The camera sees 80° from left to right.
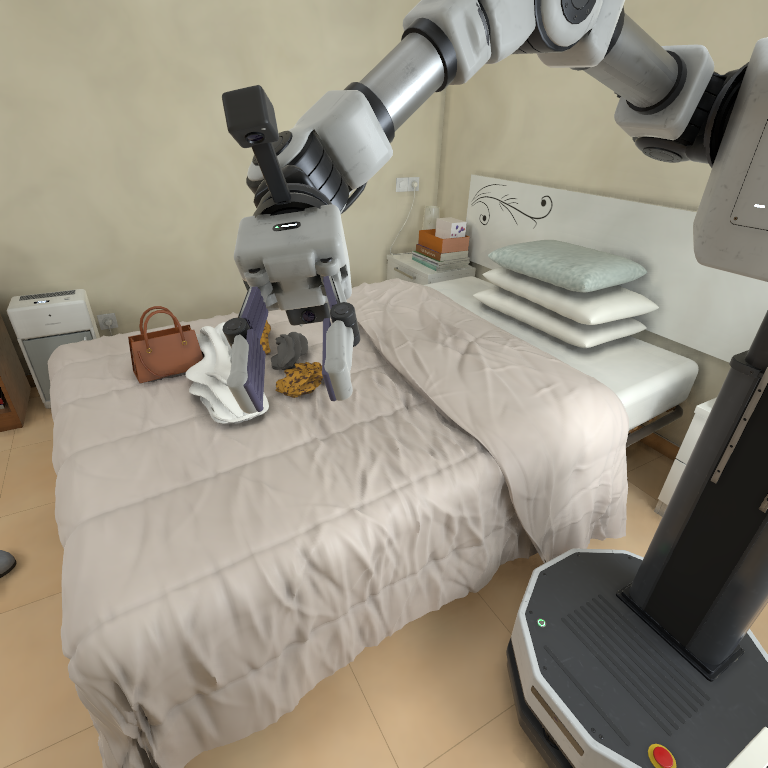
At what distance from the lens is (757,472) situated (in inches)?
32.41

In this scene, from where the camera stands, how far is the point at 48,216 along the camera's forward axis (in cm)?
215.2

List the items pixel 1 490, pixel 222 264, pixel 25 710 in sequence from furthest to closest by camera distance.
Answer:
pixel 222 264 > pixel 1 490 > pixel 25 710

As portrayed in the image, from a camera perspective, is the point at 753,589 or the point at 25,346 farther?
the point at 25,346

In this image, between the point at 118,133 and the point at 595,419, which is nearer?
the point at 595,419

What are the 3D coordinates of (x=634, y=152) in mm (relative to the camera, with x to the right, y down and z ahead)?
(1041, -962, 1908)

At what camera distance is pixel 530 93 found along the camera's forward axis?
2287 millimetres

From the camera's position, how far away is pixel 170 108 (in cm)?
219.3

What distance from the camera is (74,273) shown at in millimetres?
2303

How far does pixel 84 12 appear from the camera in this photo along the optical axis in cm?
191.0

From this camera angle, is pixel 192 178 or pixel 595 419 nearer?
pixel 595 419

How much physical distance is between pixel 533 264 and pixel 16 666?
214.6 cm

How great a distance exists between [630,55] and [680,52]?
0.464 ft

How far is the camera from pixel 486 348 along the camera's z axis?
5.531ft

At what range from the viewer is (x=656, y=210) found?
1.854m

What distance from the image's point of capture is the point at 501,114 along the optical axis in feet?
8.124

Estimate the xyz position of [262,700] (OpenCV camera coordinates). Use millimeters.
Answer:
(-264, 687, 997)

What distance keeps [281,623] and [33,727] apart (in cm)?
71.3

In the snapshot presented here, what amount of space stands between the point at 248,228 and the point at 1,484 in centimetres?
210.9

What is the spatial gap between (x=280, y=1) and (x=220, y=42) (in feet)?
1.180

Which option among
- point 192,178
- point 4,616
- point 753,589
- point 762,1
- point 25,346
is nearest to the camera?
point 753,589

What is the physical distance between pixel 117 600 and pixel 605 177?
2310 mm

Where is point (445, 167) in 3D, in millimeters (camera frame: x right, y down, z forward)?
(398, -1403, 2975)
